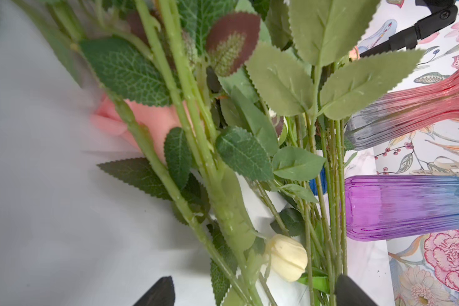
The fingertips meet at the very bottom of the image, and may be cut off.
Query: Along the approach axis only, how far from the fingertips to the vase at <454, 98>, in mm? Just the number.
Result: 290
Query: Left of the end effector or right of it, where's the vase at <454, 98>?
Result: right
